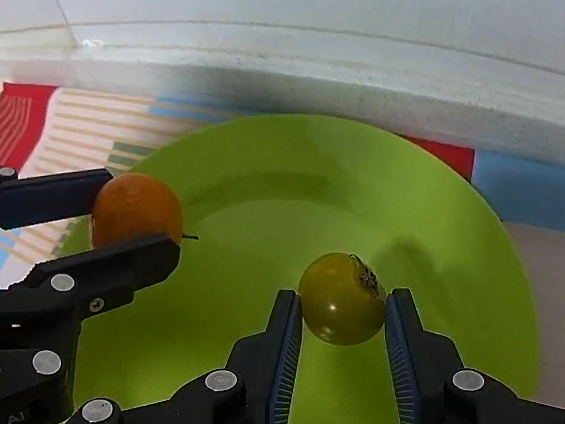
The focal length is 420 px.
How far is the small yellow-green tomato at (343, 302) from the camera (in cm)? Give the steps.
Real span ≈ 2.8 cm
Endpoints: (331, 253), (354, 345)
Apparent span = √((354 - 331)² + (345 - 253)²) = 95 px
Depth = focal length × real span / apparent span = 420 × 2.8 / 95 = 12.4 cm
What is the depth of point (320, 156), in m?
0.20
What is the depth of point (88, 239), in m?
0.18
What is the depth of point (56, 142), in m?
0.24
